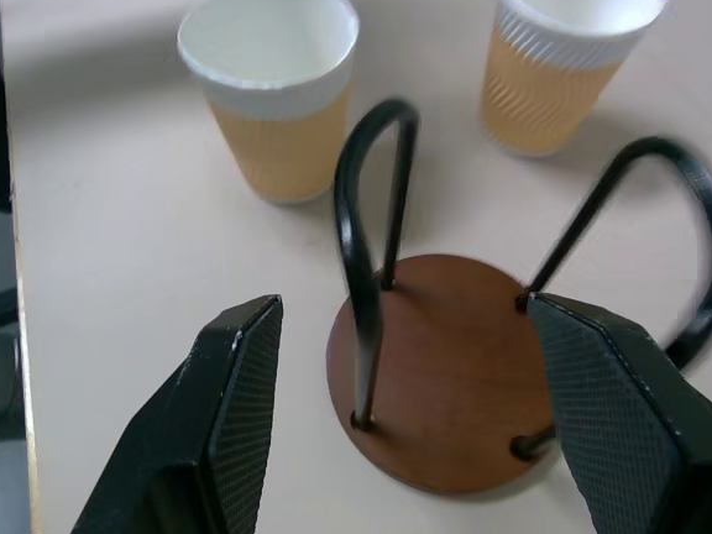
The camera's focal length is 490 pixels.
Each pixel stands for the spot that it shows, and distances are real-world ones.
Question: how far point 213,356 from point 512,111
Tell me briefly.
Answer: Straight-line distance, point 213,356 to point 512,111: 23.5 cm.

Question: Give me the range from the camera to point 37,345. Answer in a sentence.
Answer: Along the camera's viewing axis, point 37,345 is 22.8 cm out.

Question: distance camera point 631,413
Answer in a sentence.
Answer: Along the camera's viewing axis, point 631,413 is 6.8 cm out.

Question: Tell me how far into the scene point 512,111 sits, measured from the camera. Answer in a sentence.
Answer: The distance from the camera to point 512,111 is 25.9 cm.

